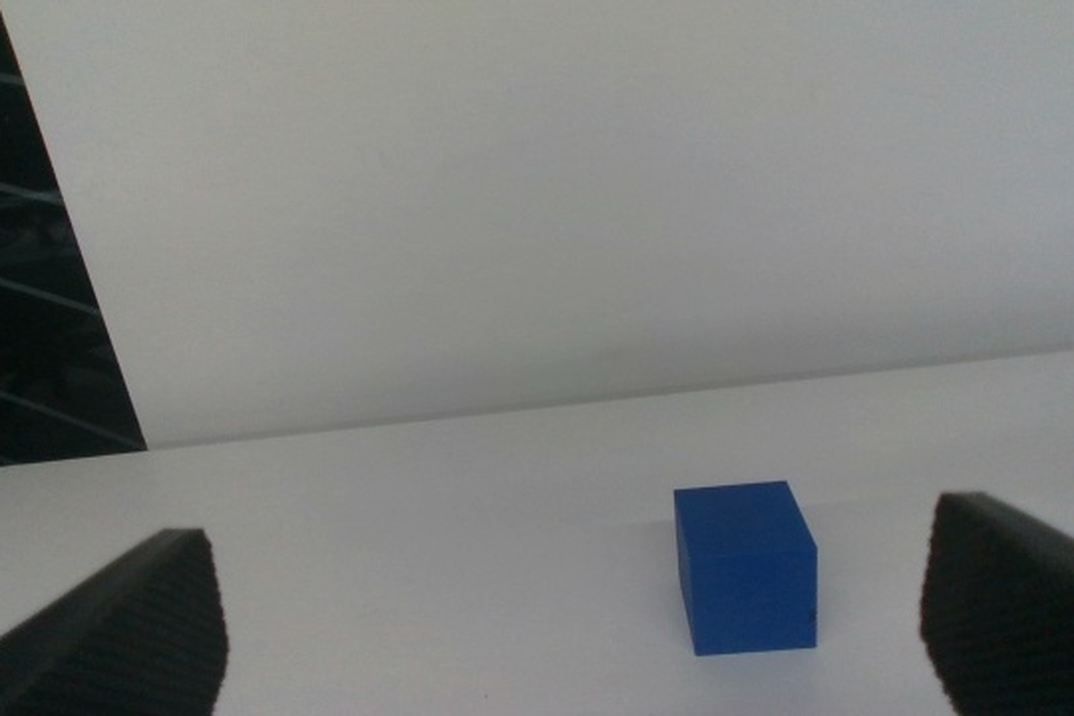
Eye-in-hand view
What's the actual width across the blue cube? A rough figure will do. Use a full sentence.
The physical width of the blue cube comes out to 53 mm.

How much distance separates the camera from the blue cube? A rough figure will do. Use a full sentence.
The depth of the blue cube is 359 mm.

